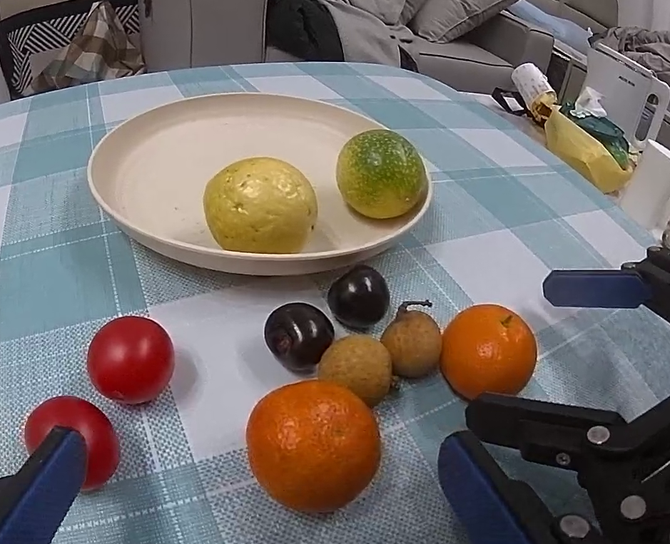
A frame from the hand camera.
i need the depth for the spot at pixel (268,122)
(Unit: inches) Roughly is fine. 12 inches
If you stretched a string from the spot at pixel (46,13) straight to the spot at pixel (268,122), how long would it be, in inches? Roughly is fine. 56 inches
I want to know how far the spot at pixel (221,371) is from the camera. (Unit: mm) 161 millimetres
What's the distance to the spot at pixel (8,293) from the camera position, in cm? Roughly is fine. 17 centimetres
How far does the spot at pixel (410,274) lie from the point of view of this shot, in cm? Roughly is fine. 22 centimetres
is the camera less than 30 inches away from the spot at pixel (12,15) no
